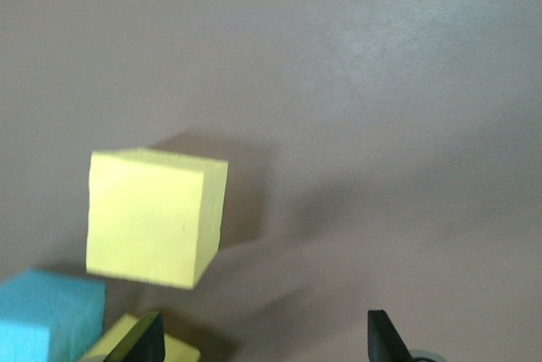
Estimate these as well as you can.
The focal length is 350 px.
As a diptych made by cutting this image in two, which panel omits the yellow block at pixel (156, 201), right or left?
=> right
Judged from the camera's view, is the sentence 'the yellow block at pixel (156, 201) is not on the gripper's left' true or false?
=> false
